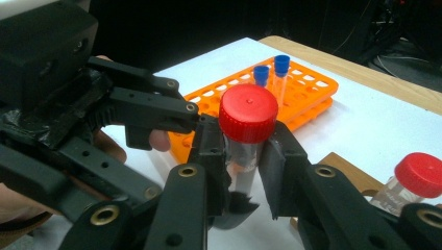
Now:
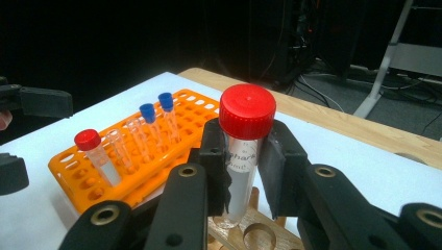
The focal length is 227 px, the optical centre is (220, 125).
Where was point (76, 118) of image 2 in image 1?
[161, 75]
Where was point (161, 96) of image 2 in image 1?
[277, 58]
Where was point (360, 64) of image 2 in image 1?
out of view
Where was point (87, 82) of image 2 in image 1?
[157, 44]
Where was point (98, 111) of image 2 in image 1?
[181, 71]
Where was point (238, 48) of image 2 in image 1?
[310, 19]
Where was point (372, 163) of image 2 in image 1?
out of view
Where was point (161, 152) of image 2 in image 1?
hidden
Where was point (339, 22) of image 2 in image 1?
out of view
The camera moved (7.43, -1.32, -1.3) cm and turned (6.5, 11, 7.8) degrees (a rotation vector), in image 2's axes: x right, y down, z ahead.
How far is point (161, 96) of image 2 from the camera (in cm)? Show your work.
Match in image 1: (277, 58)
Lens distortion: small
With the camera's turn undone = (277, 58) rotated by (-6.5, -11, -7.8) degrees = (224, 83)
Disparity in x = 224 - 161 = 63 px
Pixels from centre = 224 - 220 = 4 px
Depth = (focal length * move right - pixels from centre * move ahead) / disparity = (227 * 7.43 - 4 * (-1.3)) / 63 = (1686.61 - (-5.2)) / 63 = 1691.81 / 63 = 26.9 cm
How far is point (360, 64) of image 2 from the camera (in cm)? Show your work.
Match in image 1: out of view, so can't triangulate
Estimated depth ≈ 192.7 cm
